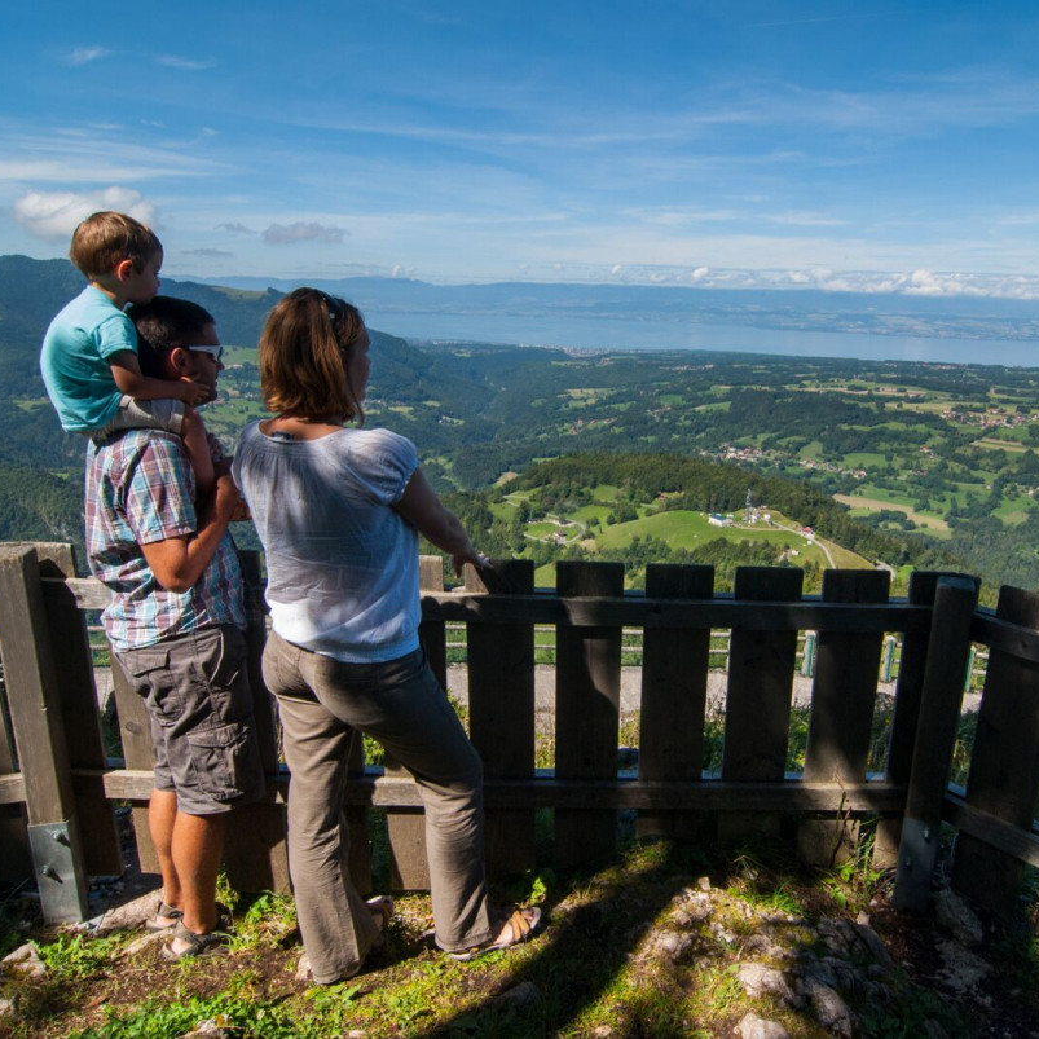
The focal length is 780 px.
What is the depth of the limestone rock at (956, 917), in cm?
334.2
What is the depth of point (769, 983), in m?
2.61
